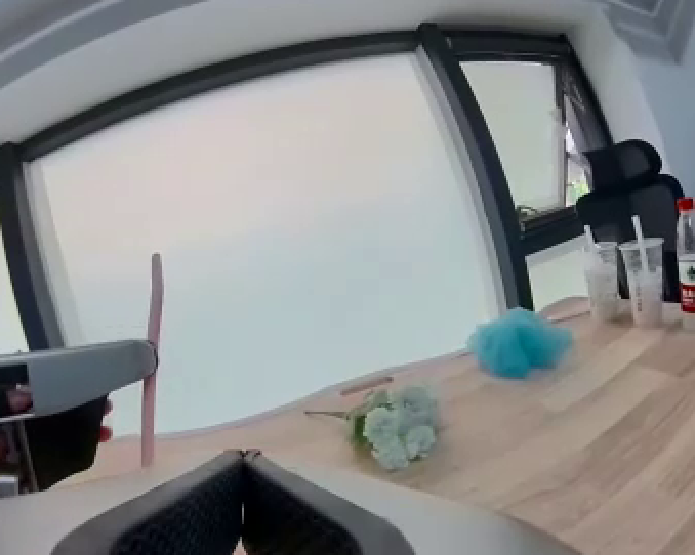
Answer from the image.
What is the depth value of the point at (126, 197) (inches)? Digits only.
32.2

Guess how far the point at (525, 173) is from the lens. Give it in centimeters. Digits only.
135.1

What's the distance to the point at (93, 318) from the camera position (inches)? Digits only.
30.9

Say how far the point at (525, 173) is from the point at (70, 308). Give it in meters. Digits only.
1.906

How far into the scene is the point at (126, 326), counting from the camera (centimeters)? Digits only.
81.5

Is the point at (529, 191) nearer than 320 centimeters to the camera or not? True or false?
True.

